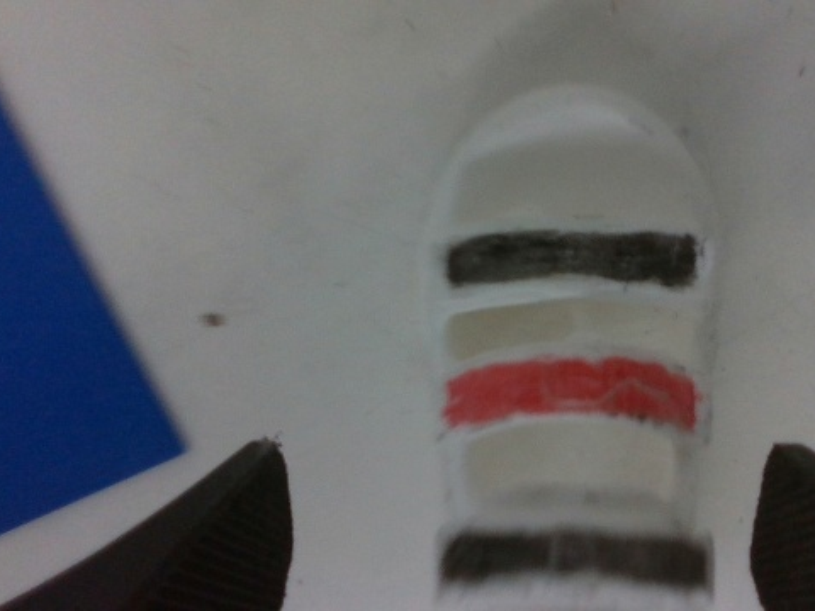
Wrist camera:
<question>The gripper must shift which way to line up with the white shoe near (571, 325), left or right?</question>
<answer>With respect to the fingers, the white shoe near (571, 325) is located on the right.</answer>
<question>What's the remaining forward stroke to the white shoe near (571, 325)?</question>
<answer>Along the gripper's pointing direction, the white shoe near (571, 325) lies ahead of the fingertips by 29 millimeters.</answer>
